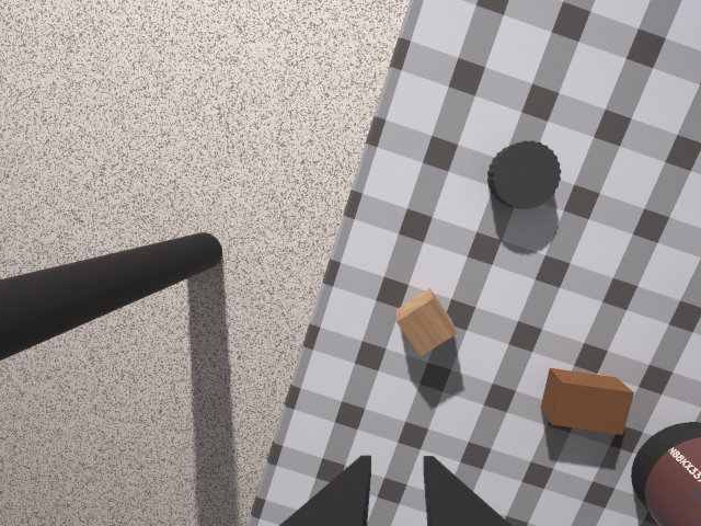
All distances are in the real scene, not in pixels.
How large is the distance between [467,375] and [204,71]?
96.3cm

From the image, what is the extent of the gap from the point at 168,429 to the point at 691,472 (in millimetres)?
1198

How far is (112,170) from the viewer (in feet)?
3.39

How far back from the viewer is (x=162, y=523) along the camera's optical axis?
1.21 m

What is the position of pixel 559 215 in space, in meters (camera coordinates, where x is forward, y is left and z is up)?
(0.220, -0.117, 0.027)

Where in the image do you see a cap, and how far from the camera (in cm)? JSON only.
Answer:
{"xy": [524, 174], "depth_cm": 20.5}

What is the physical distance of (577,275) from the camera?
225 millimetres

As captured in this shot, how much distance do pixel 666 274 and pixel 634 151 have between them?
7.2 centimetres

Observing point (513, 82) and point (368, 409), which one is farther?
point (368, 409)

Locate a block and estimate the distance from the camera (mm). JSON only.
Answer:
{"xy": [586, 401], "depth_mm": 219}

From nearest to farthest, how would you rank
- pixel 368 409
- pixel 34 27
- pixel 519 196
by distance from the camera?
pixel 519 196 < pixel 368 409 < pixel 34 27

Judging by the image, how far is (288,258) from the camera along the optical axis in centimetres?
102.3

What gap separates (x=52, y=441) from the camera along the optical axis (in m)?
1.20

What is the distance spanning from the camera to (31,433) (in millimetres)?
1198

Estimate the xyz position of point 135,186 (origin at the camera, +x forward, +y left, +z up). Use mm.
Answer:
(1035, 504, 182)

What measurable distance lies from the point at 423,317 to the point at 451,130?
102mm

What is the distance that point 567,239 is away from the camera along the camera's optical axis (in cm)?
22.2

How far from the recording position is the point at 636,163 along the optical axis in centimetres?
21.0

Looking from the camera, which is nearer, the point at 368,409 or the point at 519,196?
the point at 519,196
